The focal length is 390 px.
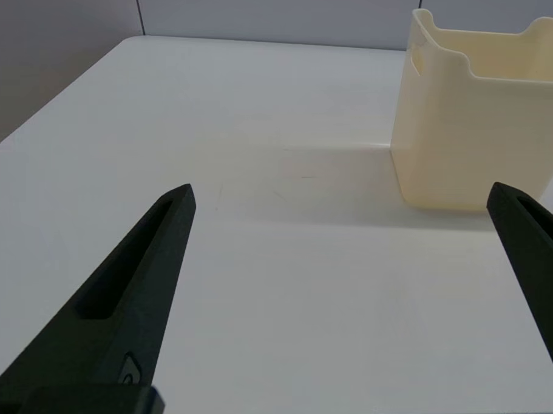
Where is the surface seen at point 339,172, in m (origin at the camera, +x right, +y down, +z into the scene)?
(0.056, -0.030, 0.341)

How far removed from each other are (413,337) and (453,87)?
0.502ft

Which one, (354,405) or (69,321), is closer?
(69,321)

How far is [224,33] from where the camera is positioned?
0.60m

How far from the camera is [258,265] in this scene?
10.31 inches

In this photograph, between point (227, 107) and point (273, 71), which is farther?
point (273, 71)

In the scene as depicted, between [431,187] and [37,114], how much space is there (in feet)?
1.29

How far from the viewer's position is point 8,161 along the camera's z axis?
0.36 meters

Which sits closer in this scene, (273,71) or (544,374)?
(544,374)

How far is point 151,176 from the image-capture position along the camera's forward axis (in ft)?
1.11

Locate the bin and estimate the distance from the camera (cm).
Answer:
[482,140], 25.5 cm

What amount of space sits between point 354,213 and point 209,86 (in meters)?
0.27

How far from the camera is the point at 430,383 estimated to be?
0.20 m

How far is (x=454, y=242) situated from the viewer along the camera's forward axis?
0.27 metres

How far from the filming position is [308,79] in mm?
493

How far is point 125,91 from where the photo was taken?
464 mm

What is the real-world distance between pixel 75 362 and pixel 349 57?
1.846 feet

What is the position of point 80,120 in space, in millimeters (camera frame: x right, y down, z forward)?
(-193, -86, 411)
